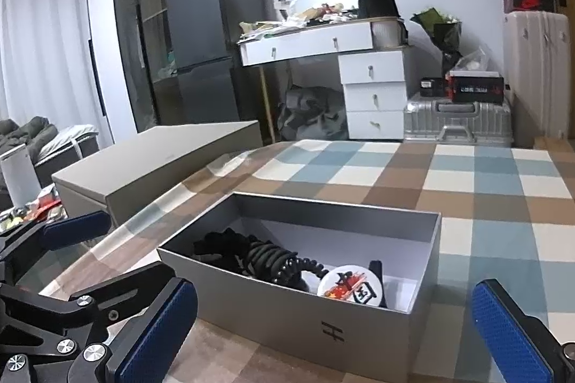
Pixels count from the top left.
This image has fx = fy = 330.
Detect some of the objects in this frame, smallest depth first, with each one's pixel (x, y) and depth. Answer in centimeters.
- white round tape roll: [354, 284]; 21.3 cm
- black coiled cable: [267, 261]; 22.2 cm
- cardboard box: [120, 180]; 43.6 cm
- gray box lid: [100, 174]; 48.6 cm
- silver suitcase: [537, 54]; 118.8 cm
- cardboard box: [464, 86]; 124.0 cm
- silver suitcase: [426, 119]; 134.7 cm

